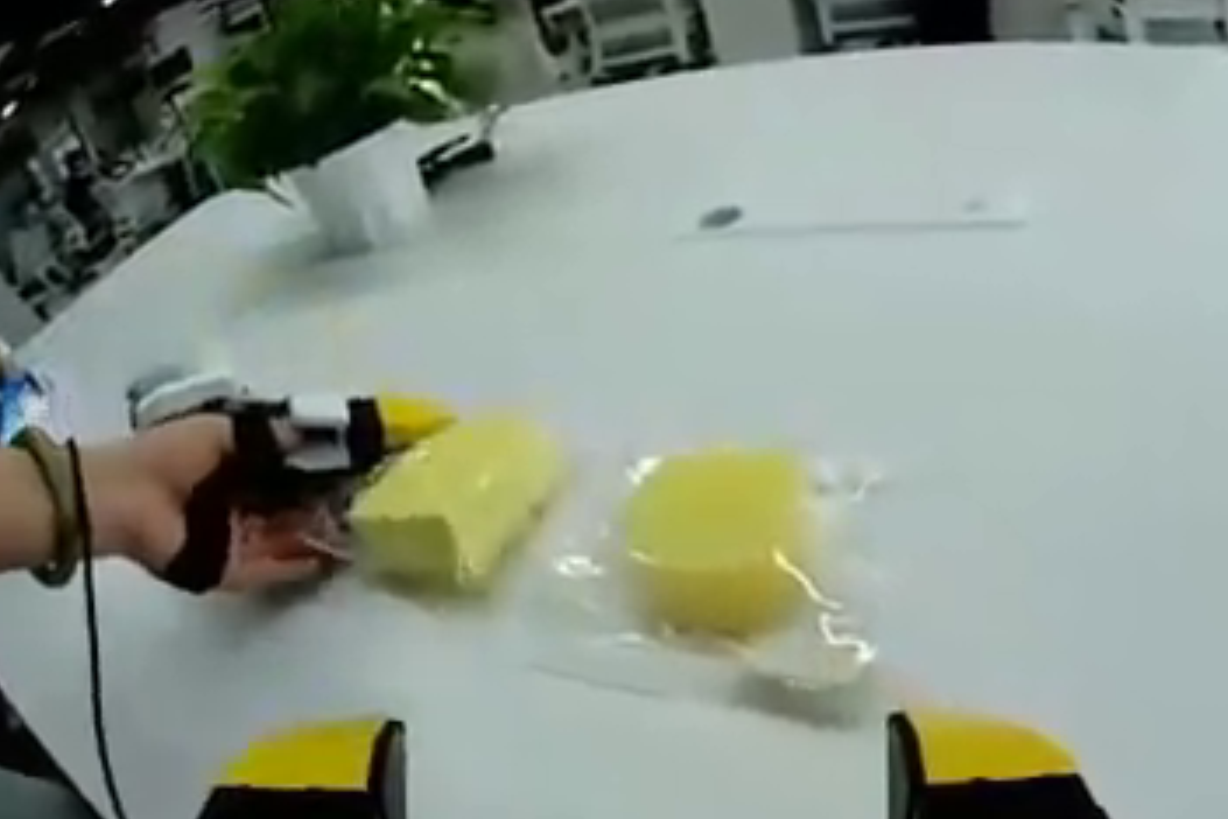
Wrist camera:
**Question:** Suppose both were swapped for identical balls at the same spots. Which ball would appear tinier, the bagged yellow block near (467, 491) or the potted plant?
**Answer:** The potted plant

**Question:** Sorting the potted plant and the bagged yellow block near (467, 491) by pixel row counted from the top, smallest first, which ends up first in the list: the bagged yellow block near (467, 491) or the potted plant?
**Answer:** The potted plant

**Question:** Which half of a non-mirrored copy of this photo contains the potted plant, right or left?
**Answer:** Left

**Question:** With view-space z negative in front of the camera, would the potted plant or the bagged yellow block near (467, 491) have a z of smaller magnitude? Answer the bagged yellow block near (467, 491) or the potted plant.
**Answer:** The bagged yellow block

